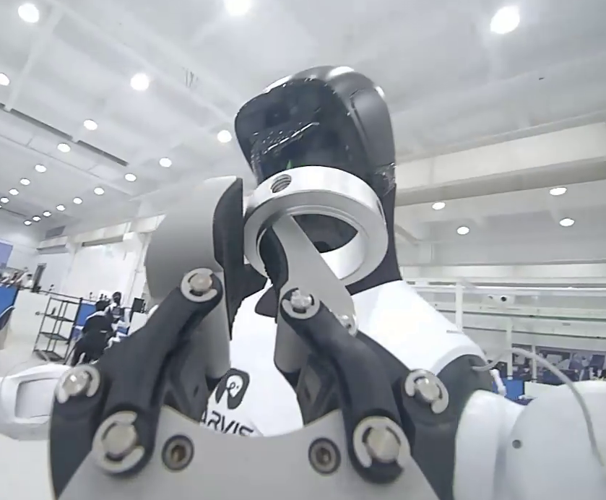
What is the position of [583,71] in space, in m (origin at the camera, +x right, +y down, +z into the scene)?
(4.017, -2.528, 5.029)

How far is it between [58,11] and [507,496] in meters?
6.46

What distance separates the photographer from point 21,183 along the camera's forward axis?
282.62 inches

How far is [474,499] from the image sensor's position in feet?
0.85

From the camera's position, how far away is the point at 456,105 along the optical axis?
5768 mm

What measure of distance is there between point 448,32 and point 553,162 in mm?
2822

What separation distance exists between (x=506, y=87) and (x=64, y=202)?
30.630 ft

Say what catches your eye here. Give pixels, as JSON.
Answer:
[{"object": "silver metal collar ring", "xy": [334, 196]}]

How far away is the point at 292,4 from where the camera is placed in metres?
4.28

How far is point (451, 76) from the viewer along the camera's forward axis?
531.5 cm

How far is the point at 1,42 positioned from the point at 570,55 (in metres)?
8.71

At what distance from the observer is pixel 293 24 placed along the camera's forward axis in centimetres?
454.1

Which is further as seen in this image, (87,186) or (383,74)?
(87,186)

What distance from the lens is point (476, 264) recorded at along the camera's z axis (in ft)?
27.84

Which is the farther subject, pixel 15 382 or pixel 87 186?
pixel 87 186

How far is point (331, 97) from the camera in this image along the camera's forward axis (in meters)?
0.34

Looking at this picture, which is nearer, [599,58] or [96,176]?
[599,58]

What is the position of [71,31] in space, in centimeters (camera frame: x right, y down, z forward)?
(-355.2, -336.8, 446.4)
